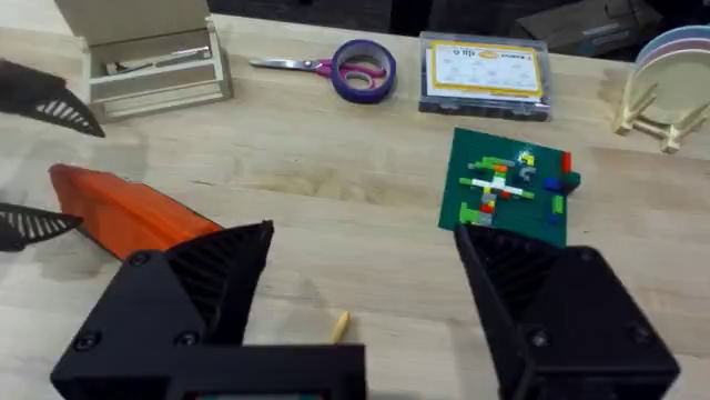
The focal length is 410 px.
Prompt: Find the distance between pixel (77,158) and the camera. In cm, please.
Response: 54.4

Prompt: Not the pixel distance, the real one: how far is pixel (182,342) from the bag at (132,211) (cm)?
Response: 36.7

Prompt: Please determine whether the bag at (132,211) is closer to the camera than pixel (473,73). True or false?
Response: true

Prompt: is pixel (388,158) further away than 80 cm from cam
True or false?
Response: false

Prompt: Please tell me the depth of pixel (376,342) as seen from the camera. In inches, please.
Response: 17.7

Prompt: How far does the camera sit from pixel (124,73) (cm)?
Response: 55.9

